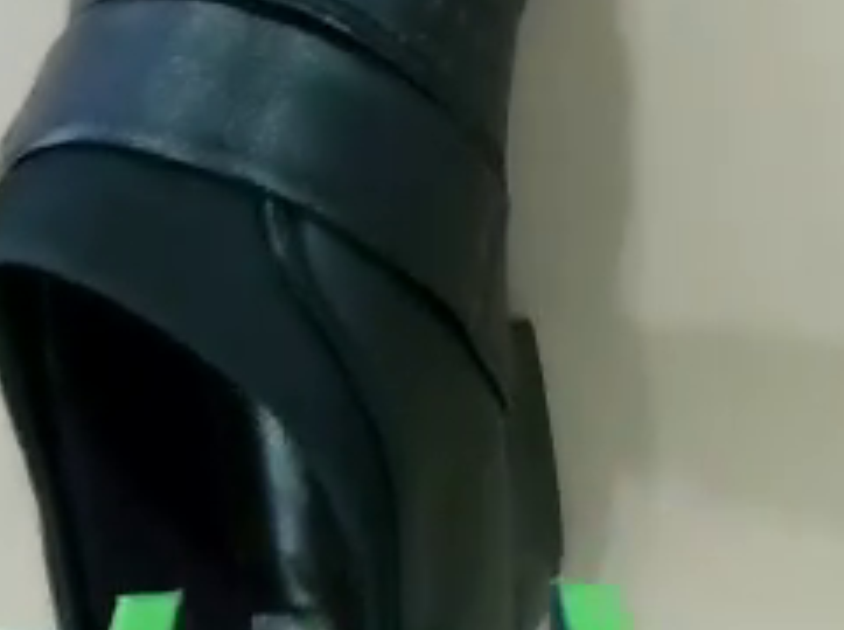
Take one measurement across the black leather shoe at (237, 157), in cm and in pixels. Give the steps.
Physical size ≈ 7.1 cm
Edges: (2, 155), (503, 160)
Apparent size = √((503 - 2)² + (160 - 155)²) = 501 px
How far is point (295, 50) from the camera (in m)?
0.160
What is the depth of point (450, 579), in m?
0.176
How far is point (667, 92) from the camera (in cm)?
21.1
